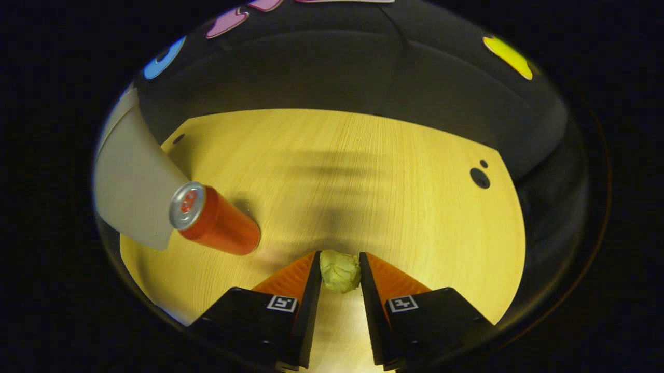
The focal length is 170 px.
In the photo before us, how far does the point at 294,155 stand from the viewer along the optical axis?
10.19 inches

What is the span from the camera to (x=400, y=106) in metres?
0.30

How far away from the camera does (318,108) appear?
0.35m

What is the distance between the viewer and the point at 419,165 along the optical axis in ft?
0.77

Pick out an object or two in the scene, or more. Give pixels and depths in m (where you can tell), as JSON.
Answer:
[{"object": "garbage bin", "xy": [130, 187]}, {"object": "pale yellow-green crumpled paper", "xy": [340, 270]}, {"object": "counter", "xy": [363, 171], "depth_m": 0.235}]

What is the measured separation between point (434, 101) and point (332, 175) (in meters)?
0.29

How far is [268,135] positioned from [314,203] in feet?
0.64

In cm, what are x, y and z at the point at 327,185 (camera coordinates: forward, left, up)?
(22.4, 0.8, 0.8)

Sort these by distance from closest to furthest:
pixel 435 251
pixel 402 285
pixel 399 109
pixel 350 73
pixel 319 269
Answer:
pixel 402 285
pixel 319 269
pixel 435 251
pixel 350 73
pixel 399 109

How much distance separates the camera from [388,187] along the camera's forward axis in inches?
8.57

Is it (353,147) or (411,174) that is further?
(353,147)

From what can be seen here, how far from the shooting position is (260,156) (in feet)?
0.86

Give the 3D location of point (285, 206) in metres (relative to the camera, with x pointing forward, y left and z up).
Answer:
(0.210, 0.062, -0.023)

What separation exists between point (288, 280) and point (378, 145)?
251mm

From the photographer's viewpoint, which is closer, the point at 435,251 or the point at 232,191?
the point at 435,251

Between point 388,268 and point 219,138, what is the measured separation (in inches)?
17.40

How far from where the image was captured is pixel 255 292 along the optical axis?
0.07 metres

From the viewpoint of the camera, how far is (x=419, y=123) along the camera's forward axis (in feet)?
1.02
